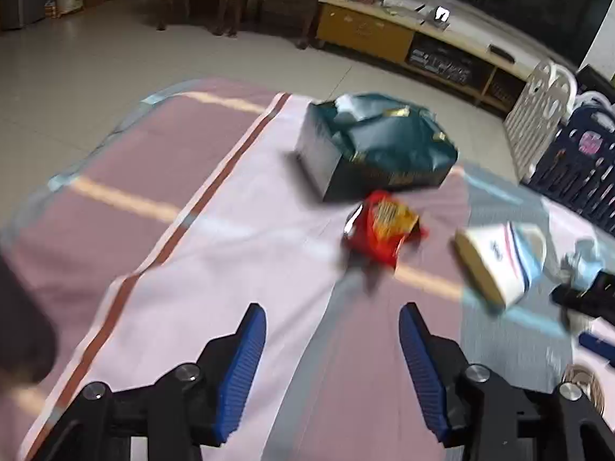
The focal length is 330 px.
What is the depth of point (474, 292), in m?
0.292
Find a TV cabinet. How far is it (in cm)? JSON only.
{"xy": [387, 33], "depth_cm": 182.5}
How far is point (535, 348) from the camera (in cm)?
26.2
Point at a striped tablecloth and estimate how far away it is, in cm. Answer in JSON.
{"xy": [216, 228], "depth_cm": 27.3}
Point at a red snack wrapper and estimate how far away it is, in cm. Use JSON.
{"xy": [383, 231], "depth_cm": 27.3}
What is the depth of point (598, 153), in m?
1.161
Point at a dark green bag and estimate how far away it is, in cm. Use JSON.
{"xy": [376, 148], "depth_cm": 30.3}
